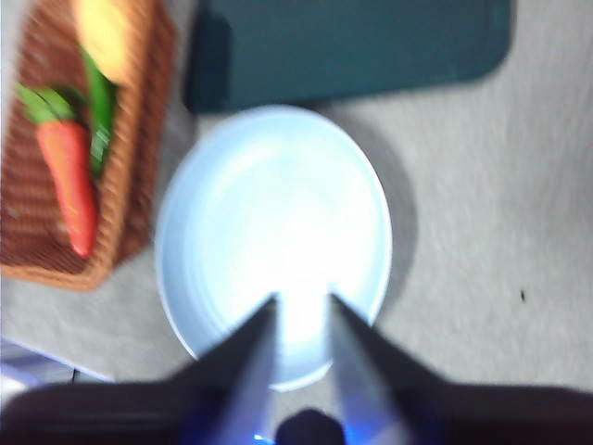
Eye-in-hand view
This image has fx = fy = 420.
gap fingertips the blue plate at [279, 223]:
199mm
the carrot depth estimate:
388mm
the carrot horizontal offset from tool tip:
Left 218mm
